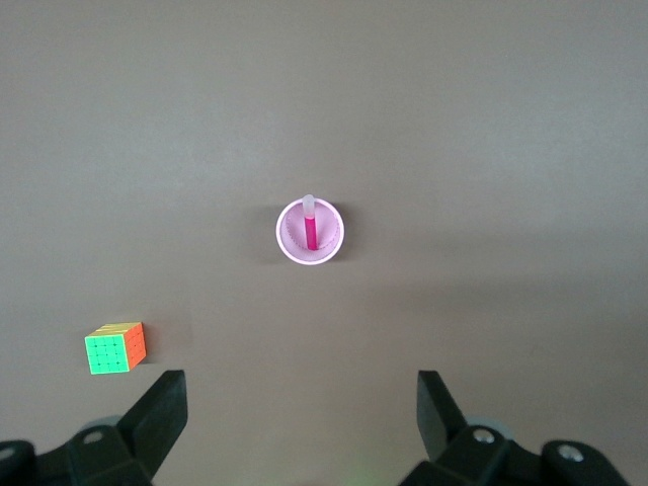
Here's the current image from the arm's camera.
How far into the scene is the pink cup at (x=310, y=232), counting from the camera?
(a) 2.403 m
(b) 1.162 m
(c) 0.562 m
(c) 0.562 m
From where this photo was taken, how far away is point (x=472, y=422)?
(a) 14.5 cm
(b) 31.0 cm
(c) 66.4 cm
(c) 66.4 cm
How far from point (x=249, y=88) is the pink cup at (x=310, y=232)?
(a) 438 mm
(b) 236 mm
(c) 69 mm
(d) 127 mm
(b) 236 mm
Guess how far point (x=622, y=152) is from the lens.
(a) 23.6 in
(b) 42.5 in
(a) 23.6 in
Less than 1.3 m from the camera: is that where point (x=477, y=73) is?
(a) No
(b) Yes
(b) Yes
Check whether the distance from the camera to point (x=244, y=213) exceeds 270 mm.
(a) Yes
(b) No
(a) Yes
